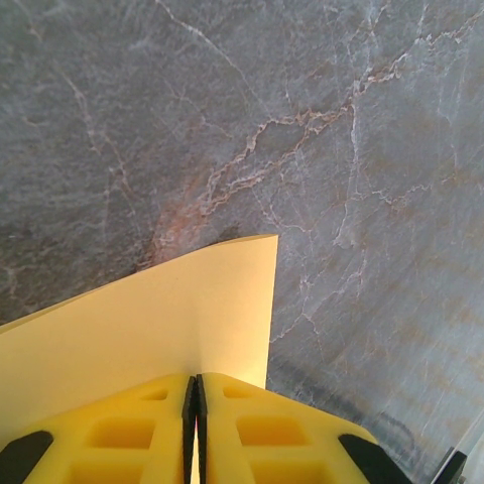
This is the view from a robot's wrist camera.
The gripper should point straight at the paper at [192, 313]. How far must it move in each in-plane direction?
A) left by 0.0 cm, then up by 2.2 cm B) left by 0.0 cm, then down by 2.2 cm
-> A
